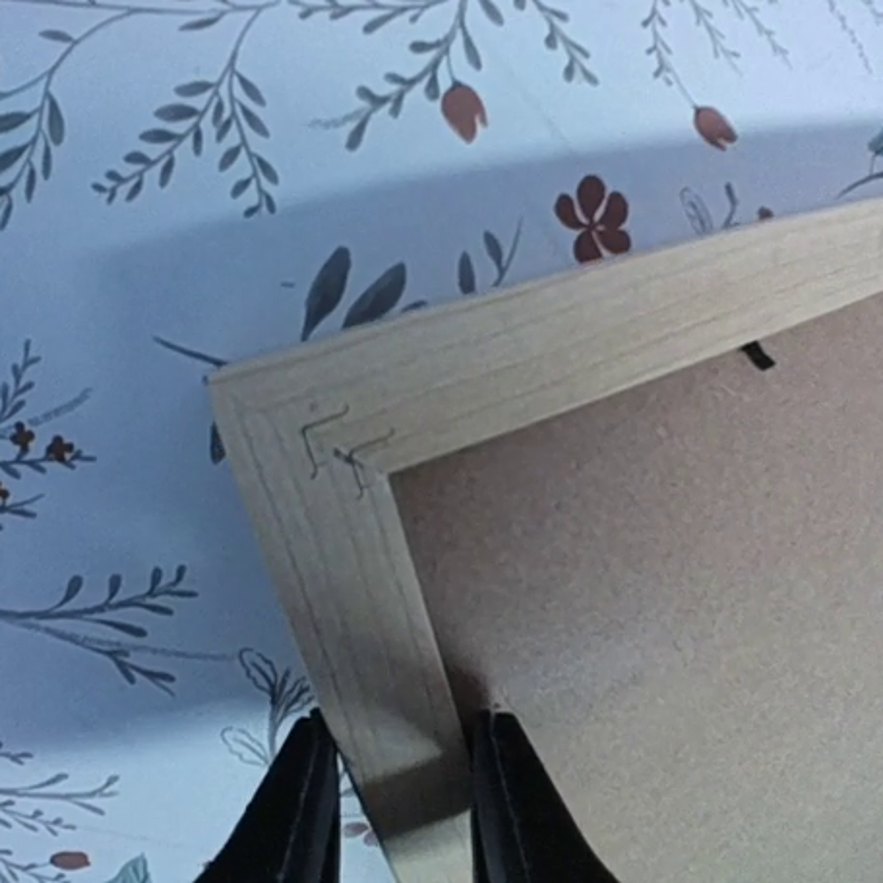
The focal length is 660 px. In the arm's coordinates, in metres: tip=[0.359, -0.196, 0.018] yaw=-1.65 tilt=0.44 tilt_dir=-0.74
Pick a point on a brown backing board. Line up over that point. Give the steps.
Brown backing board: at (738, 583)
Where the gripper would land: (404, 743)
Offset right in the image ~ 0.066 m
Offset up in the image ~ 0.016 m
Image right, in the arm's axes = (cos(yaw), sin(yaw)) = (cos(-1.65), sin(-1.65)) = (-0.079, -0.997)
Image up, in the arm's axes = (-sin(yaw), cos(yaw)) = (0.997, -0.079)
Move = offset right * image right + offset up * image up = 0.066 * (-0.079, -0.997) + 0.016 * (0.997, -0.079) = (0.011, -0.067) m
New position = tip + move = (0.359, -0.196) + (0.011, -0.067) = (0.370, -0.263) m
Distance to move = sqrt(0.011**2 + (-0.067)**2) = 0.068 m
Lined up to begin with (within 0.02 m)? 0.068 >= 0.02, so no
